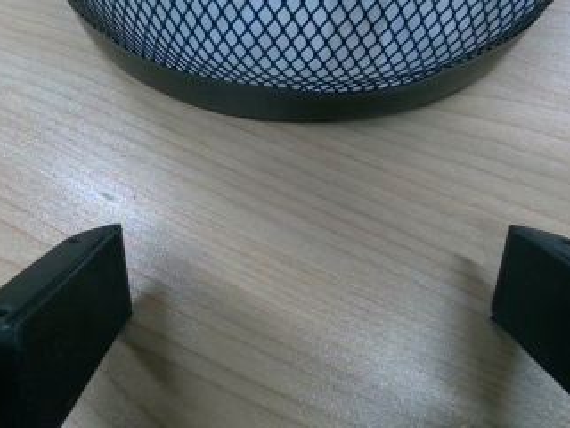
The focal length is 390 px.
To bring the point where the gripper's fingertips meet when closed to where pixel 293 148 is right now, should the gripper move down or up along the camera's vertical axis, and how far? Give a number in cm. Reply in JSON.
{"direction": "up", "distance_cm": 2.7}

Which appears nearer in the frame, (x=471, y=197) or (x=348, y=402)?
(x=348, y=402)

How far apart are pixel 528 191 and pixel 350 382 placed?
0.076m

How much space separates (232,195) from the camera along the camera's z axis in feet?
0.372

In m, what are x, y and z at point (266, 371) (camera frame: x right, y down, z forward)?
(-0.005, 0.038, 0.094)

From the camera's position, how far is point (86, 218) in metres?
0.110

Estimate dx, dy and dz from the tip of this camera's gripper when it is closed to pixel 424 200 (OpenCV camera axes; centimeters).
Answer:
(3.4, -1.0, 0.0)

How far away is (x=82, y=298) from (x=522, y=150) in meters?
0.126

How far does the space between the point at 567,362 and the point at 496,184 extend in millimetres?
59

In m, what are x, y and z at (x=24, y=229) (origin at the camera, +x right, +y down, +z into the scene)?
(-0.074, 0.004, 0.108)

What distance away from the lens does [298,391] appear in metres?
0.092

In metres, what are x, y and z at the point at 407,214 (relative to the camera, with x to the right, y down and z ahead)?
(0.035, 0.000, 0.111)

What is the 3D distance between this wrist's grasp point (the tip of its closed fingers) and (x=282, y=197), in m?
0.013

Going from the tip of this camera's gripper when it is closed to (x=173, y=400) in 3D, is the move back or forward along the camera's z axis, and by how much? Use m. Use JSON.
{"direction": "back", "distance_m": 0.022}

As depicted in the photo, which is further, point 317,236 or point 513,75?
point 513,75

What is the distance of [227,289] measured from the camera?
4.01 inches

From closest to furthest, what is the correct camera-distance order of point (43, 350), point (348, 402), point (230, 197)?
point (43, 350), point (348, 402), point (230, 197)

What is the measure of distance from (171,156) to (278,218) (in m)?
0.039

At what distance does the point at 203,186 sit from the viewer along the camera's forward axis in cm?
11.4

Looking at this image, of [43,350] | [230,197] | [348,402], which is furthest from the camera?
[230,197]

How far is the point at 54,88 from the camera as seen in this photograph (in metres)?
0.129

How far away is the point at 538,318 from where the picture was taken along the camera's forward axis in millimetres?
75

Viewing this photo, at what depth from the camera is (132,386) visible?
9.0 cm

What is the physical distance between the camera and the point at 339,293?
102 mm

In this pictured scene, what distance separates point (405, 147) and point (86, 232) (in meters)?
0.092

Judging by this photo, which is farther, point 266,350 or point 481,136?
point 481,136
